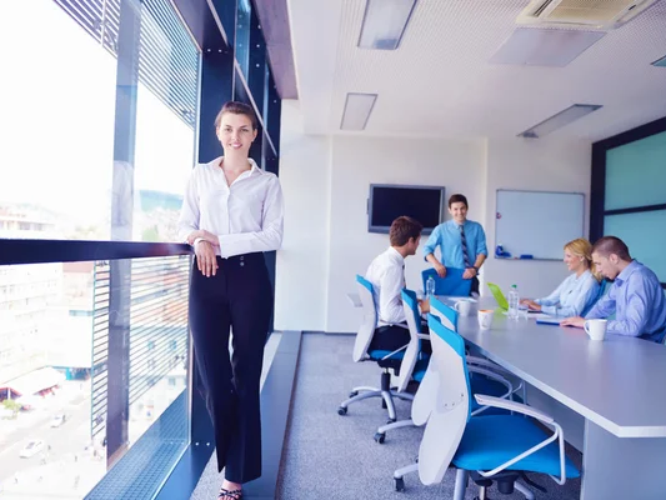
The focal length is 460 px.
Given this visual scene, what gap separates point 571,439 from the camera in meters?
2.30

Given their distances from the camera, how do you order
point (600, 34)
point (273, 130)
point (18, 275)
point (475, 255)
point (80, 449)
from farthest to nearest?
point (273, 130) → point (475, 255) → point (600, 34) → point (80, 449) → point (18, 275)

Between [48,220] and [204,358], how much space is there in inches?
31.0

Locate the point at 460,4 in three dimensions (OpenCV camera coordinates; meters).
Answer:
(0.82, -1.59, 2.98)

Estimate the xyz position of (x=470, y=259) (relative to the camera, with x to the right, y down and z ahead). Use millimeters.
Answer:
(1439, 98, 4823)

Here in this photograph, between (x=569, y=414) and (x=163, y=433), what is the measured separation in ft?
6.63

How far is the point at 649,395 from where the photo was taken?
1.50m

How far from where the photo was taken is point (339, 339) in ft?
20.1

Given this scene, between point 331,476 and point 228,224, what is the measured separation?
1480 millimetres

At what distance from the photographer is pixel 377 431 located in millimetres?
2897

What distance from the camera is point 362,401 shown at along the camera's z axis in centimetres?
369

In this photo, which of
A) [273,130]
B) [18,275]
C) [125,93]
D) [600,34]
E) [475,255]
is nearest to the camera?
[18,275]

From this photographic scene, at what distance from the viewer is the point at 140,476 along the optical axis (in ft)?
6.30

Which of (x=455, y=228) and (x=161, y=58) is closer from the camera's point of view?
(x=161, y=58)

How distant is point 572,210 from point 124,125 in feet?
20.1

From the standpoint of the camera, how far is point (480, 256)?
15.3 feet

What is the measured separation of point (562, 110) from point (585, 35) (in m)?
1.94

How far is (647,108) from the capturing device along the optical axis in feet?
16.4

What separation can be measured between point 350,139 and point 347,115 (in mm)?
850

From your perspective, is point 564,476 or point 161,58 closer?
point 564,476

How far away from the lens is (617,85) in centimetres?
432

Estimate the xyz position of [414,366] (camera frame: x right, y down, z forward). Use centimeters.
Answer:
(47, 67, 265)

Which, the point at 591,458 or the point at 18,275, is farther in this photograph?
the point at 591,458
